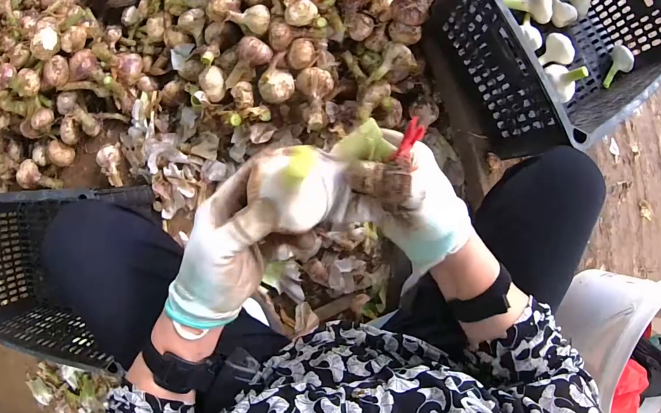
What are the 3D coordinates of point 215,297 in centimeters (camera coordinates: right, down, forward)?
(-8.7, 7.1, 25.9)

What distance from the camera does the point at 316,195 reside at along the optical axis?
0.262 metres

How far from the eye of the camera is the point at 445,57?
0.561 m

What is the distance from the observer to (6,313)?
0.555 metres

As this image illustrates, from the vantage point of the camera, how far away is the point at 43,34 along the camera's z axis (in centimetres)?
43.3

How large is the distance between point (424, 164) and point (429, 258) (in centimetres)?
7.7

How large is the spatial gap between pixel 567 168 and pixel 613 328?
285 mm

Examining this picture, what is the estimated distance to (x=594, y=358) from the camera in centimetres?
39.0

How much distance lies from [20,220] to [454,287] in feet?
2.949

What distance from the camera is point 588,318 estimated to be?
1.476 feet

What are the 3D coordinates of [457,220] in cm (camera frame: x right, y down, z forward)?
(10.2, 1.2, 27.3)

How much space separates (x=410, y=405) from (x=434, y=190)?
0.532 ft

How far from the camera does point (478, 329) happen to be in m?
0.299

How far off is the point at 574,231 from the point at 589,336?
243mm

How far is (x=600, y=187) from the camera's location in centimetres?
32.2

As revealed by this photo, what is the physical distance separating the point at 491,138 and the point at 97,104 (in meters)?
0.791

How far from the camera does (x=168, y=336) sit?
0.844 ft

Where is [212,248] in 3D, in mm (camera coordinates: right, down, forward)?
(-83, 31, 242)
